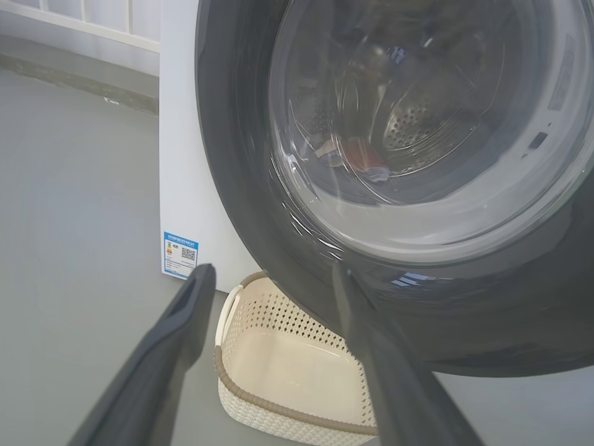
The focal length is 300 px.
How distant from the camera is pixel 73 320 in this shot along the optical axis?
1.568 feet

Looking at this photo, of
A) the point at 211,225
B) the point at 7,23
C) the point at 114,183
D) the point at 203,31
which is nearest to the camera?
the point at 203,31

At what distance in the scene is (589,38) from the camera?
0.284 meters

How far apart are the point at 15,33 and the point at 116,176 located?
0.901m

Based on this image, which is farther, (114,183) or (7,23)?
(7,23)

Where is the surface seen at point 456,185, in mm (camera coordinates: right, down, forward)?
(223, -52, 426)

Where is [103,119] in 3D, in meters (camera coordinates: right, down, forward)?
(-0.654, -0.350, 0.961)

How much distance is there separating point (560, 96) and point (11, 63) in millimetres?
1534

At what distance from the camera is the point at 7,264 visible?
20.20 inches

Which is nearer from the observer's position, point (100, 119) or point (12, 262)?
point (12, 262)

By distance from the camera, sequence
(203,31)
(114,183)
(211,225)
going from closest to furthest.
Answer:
(203,31)
(211,225)
(114,183)

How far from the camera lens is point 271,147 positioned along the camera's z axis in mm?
387

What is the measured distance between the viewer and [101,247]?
612mm

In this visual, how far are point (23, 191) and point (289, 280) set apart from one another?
700 millimetres

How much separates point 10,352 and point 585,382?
111.2 cm

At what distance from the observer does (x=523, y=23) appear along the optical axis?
1.005ft

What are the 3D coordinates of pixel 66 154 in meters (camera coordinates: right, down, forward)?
(-0.639, -0.189, 0.783)

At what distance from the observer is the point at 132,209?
71.4cm

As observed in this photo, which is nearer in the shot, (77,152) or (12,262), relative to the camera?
(12,262)

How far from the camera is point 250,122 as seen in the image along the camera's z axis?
1.219 ft

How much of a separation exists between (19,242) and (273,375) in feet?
1.838

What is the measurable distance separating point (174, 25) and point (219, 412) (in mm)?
528

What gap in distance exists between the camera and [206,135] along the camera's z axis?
380mm
